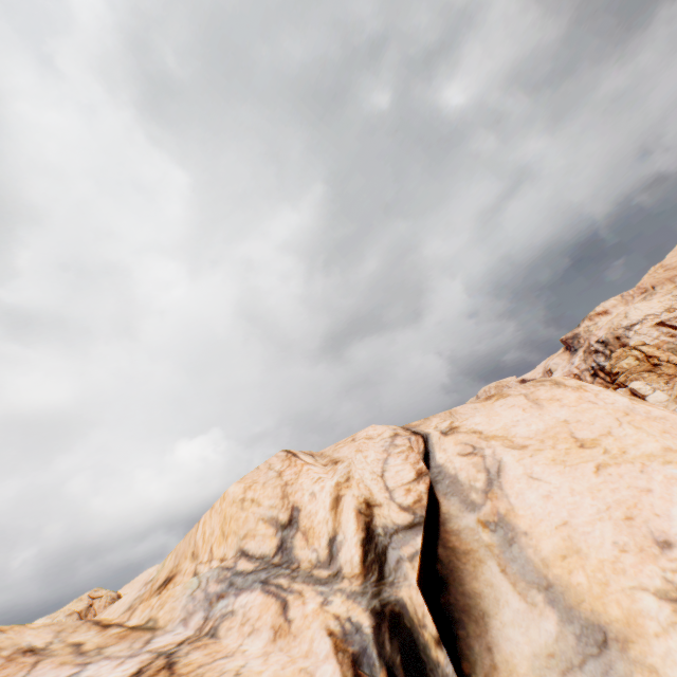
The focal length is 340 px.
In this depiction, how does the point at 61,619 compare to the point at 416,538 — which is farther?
the point at 61,619

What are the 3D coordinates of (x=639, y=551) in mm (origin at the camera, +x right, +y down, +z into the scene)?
(5484, 3884, 6168)

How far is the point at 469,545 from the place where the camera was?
23.1ft

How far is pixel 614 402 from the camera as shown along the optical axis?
1014 centimetres

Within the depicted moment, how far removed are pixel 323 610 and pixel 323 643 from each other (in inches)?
18.9

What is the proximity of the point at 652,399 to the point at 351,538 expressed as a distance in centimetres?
5068

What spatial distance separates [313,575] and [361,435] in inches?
164

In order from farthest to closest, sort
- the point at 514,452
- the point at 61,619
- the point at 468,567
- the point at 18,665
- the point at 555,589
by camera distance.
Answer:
1. the point at 61,619
2. the point at 514,452
3. the point at 468,567
4. the point at 555,589
5. the point at 18,665

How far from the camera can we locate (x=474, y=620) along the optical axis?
584cm

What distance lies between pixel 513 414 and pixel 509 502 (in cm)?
349

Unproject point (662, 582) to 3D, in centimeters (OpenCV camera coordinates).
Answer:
(546, 410, 570)

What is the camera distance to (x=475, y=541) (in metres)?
7.07

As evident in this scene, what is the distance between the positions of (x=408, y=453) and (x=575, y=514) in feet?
11.7

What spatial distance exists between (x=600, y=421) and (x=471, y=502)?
4.61 meters

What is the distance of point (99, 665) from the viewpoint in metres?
4.24

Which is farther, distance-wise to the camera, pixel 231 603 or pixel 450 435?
pixel 450 435

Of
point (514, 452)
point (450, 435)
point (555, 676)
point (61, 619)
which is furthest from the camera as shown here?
point (61, 619)

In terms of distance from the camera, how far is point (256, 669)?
13.6 feet

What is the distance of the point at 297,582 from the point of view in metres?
5.57

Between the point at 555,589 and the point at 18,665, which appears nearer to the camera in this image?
the point at 18,665

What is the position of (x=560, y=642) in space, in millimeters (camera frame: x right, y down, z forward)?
(3565, 4892, 5445)

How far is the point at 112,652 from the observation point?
4.55 metres

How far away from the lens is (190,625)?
5168mm
